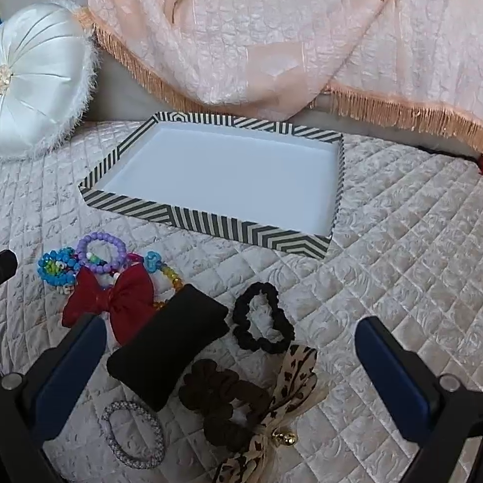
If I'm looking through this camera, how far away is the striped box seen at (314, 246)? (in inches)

Roughly 11.9 inches from the viewpoint.

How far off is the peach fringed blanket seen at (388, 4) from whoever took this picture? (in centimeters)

33.6 centimeters or so.

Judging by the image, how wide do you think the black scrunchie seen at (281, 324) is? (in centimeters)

I'd say 4.9 centimeters.

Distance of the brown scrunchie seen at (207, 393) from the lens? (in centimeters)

About 20.6 centimeters from the camera.

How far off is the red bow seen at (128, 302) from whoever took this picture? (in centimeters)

Maybe 26.9 centimeters.

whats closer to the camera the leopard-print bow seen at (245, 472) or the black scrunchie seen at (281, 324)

It looks like the leopard-print bow is nearer.

